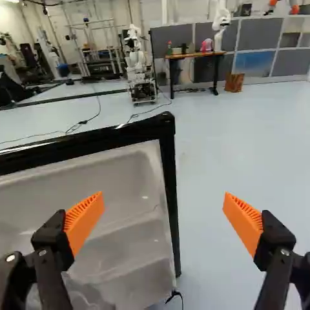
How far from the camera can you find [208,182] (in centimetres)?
119.8

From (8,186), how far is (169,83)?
3615 mm

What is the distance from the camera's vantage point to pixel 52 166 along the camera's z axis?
24.9 cm

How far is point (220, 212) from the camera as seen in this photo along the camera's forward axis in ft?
3.14

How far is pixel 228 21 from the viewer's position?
7.876 ft

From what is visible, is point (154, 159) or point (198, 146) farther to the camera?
point (198, 146)

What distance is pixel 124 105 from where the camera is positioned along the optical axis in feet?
10.04

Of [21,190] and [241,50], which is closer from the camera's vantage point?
[21,190]

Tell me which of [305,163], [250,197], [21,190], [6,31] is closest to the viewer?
[21,190]

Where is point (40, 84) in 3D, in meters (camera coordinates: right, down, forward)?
(-4.304, -2.656, 6.162)

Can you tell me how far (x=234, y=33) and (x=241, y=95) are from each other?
4.115ft

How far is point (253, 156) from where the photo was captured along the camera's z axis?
1.40m

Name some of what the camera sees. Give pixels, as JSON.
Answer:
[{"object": "door", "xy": [169, 187]}]

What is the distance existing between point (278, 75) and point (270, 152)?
3073 mm

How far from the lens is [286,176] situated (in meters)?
1.15

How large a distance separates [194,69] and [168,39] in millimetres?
757

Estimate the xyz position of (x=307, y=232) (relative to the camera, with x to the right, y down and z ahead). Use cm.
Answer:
(86.3, 44.2, 78.0)

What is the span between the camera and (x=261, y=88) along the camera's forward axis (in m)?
3.15
